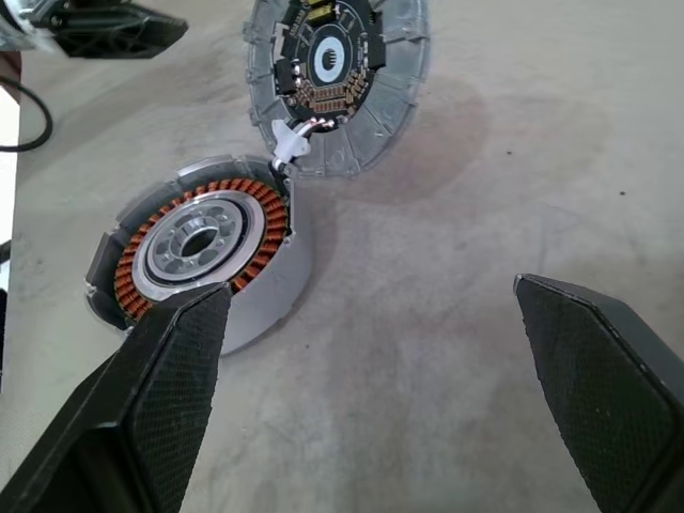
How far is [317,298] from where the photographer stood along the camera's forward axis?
0.537ft

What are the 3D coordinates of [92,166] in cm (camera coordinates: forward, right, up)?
(28.0, -16.4, 6.1)

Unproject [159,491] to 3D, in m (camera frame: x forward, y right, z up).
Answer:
(0.066, -0.028, -0.037)

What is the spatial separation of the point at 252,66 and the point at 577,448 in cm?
17.2

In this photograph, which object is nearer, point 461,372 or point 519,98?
point 461,372

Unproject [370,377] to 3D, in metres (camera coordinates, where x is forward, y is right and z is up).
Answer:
(0.137, 0.011, -0.039)

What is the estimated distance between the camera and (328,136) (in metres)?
0.156

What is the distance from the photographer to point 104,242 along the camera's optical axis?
178 millimetres

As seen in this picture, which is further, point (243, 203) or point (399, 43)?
point (243, 203)

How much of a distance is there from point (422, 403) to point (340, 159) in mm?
87

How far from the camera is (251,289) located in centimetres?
14.0

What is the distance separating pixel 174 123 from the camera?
0.285 meters

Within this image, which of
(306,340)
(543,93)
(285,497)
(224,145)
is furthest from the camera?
(224,145)

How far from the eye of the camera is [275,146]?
175 millimetres

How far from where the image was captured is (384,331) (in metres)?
0.146

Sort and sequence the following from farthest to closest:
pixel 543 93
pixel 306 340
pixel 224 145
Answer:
pixel 224 145, pixel 543 93, pixel 306 340

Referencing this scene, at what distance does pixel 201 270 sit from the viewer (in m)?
0.158

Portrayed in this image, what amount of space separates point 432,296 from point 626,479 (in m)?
0.089

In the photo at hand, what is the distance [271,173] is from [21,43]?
0.220 m

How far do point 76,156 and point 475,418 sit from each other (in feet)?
1.009

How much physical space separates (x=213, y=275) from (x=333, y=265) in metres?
0.047

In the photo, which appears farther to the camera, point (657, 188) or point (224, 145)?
point (224, 145)

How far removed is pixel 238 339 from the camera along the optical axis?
15.0 cm
